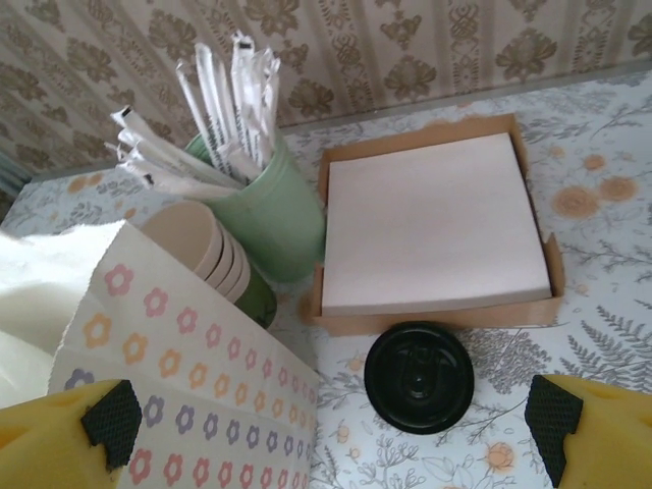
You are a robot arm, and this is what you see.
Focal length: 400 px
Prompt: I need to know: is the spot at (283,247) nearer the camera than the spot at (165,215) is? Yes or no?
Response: No

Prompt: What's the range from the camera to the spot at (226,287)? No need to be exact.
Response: 327 mm

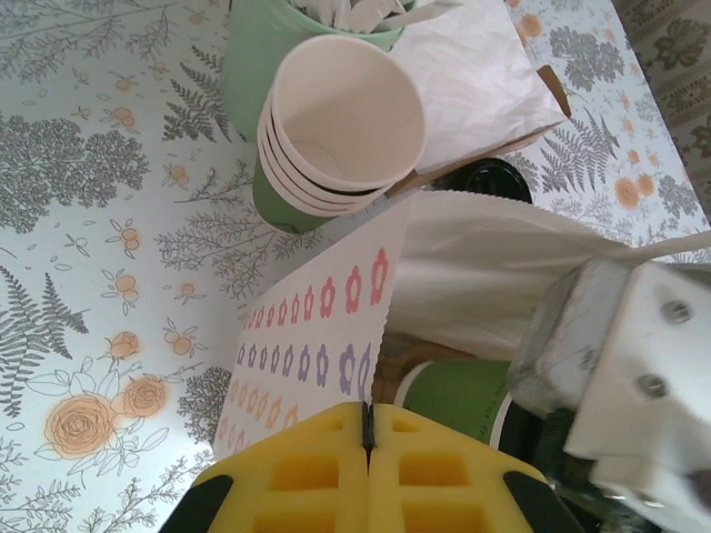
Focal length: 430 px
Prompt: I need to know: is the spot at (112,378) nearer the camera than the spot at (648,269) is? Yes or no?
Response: No

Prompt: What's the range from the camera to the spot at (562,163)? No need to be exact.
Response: 506 mm

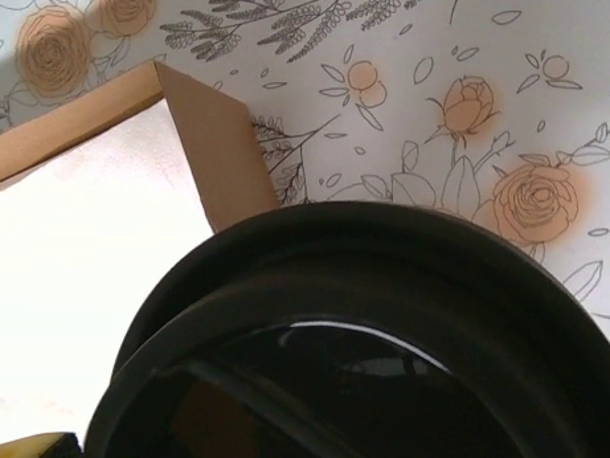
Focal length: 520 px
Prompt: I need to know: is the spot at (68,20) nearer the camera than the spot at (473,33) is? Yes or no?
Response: No

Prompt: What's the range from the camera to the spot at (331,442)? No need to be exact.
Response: 65 mm

